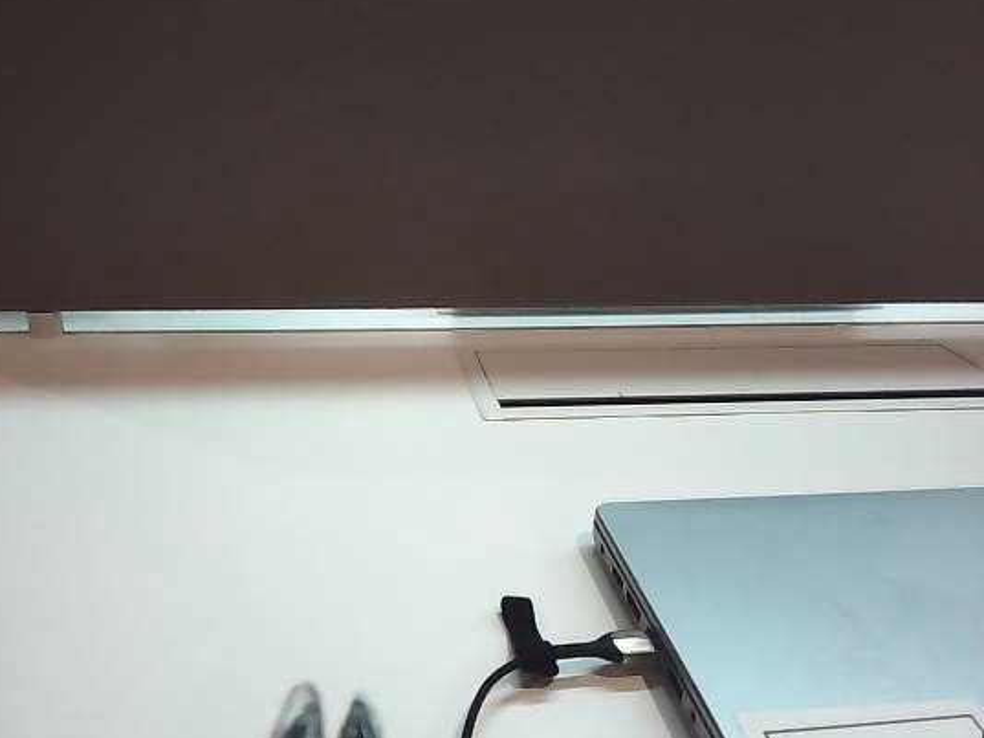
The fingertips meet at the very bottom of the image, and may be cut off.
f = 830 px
<question>How far to the side of the end effector does the silver laptop lie? Use cm. Count right as positive.</question>
<answer>16.4</answer>
<question>how far ahead along the gripper direction is the silver laptop
Use cm.</question>
<answer>19.7</answer>
